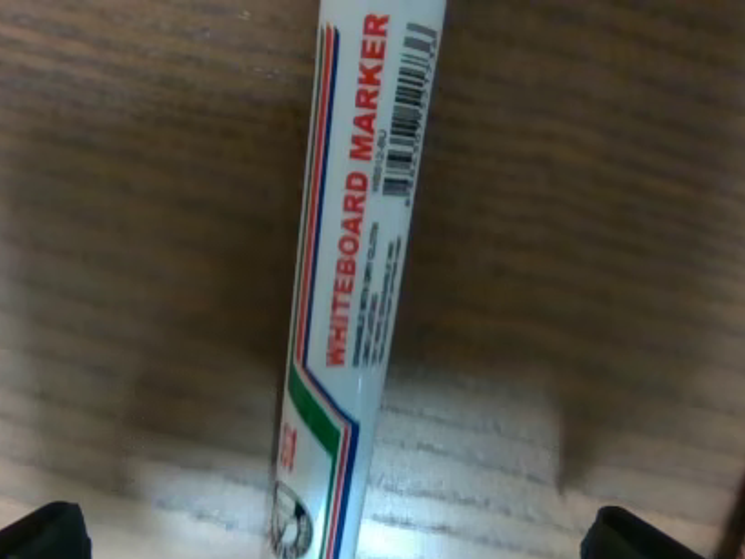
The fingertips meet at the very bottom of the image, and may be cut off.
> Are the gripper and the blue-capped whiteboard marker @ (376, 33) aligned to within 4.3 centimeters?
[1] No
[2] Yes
1
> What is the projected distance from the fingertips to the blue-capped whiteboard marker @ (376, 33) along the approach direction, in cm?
0.7 centimeters
